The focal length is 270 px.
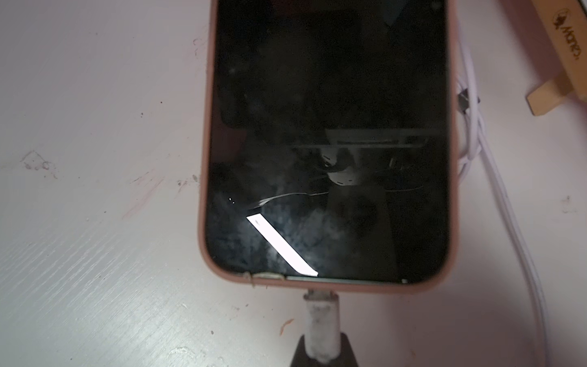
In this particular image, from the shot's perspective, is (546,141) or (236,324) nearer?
(236,324)

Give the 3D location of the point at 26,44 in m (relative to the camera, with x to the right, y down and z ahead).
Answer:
(-0.196, -0.095, 0.226)

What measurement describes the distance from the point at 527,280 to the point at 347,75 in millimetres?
216

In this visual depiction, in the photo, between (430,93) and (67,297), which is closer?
(430,93)

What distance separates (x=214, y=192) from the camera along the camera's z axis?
84 mm

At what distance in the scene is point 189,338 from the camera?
0.575ft

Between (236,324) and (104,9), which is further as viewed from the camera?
(104,9)

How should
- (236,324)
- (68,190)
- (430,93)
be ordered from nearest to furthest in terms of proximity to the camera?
1. (430,93)
2. (236,324)
3. (68,190)

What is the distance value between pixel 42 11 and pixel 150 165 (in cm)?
14.7

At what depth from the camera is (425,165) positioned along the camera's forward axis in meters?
0.072

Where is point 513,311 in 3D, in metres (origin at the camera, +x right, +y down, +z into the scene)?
(0.160, 0.087, 0.181)

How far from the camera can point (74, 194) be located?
0.648 feet

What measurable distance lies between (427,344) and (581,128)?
225 millimetres

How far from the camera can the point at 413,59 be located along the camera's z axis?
75mm

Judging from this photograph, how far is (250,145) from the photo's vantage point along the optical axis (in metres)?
0.084

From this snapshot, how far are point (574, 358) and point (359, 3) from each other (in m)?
0.264

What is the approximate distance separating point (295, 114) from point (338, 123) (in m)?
0.013

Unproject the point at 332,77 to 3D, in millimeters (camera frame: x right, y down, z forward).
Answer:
(12, -29, 80)

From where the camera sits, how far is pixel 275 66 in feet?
0.278

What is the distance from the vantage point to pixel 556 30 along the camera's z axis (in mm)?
183

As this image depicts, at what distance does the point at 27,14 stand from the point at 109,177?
14.2 centimetres

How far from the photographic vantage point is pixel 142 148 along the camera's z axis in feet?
0.679

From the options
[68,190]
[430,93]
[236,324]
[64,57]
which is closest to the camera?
[430,93]
